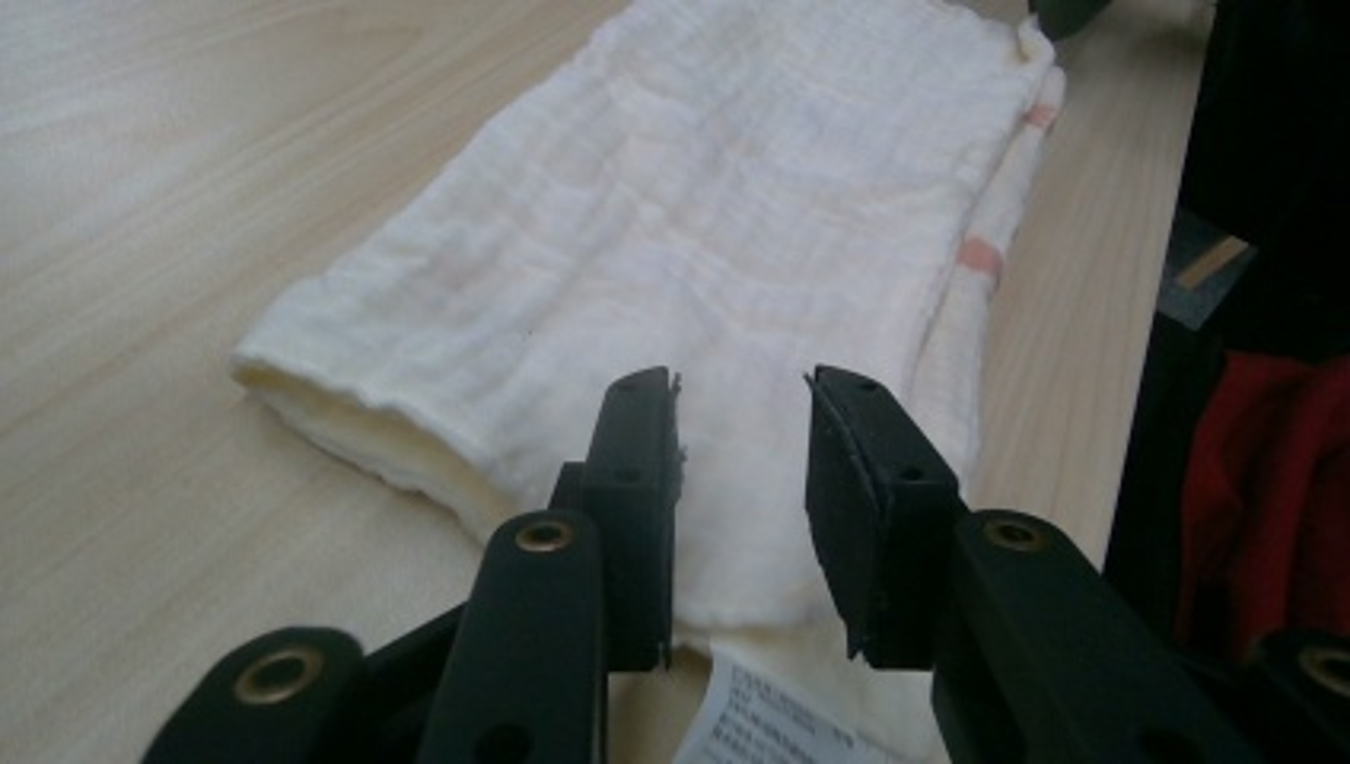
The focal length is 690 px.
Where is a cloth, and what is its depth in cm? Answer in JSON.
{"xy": [727, 211], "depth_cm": 18.8}
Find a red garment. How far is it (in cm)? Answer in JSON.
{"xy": [1268, 472], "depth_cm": 23.3}
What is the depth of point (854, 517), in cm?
8.2
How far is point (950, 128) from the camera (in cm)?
23.2
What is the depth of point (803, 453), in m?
0.14
